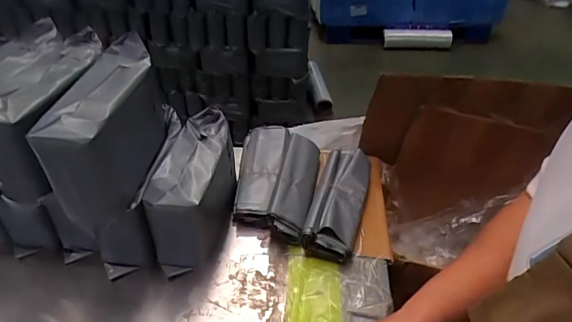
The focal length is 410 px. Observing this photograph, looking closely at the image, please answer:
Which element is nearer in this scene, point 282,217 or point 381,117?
point 282,217

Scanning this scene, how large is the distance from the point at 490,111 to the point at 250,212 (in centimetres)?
40.4

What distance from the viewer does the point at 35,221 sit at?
0.557m

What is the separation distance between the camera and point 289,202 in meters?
0.584

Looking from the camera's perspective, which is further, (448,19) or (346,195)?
(448,19)

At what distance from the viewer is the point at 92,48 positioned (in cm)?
55.6

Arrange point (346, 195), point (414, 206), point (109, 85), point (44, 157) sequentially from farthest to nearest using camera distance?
point (414, 206)
point (346, 195)
point (109, 85)
point (44, 157)

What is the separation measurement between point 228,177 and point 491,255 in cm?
36.8

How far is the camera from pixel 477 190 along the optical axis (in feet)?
2.417

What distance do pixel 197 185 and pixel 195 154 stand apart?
5.7 centimetres

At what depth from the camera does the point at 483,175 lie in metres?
0.727

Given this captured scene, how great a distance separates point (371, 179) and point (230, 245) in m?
0.239

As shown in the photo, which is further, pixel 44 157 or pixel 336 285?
pixel 336 285

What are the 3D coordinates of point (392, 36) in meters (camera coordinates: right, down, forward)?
(0.320, -0.374, 1.237)

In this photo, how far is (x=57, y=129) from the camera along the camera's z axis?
41.9 cm

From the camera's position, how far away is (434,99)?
0.642 m

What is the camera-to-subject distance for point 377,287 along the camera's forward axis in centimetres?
54.4

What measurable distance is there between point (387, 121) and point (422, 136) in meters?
0.072

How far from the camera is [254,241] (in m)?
0.600

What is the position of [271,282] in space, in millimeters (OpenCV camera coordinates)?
(-20, 163, 551)

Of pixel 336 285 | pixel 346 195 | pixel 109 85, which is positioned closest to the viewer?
pixel 109 85

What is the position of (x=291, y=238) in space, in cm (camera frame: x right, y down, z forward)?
(0.8, 10.9, 58.3)

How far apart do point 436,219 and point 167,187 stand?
0.520 meters
